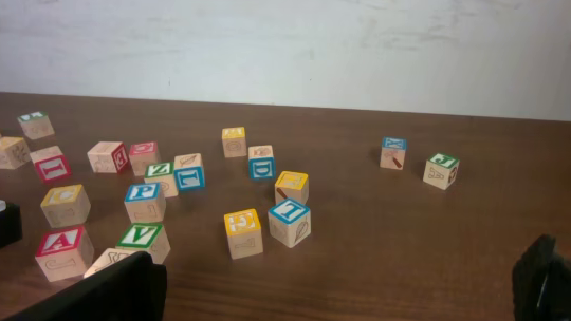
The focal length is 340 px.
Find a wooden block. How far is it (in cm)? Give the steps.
Position in the image: (65, 256)
Edges: (58, 231), (70, 276)
Size in the image = sqrt((70 - 58)^2 + (276 - 231)^2) = 47 px
Real size: about 4.1 cm
Depth = focal length * real size / size in the image = 340 * 4.1 / 47 = 29.7 cm
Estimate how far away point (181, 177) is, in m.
0.40
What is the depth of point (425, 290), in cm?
29.6
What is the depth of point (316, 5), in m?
0.55
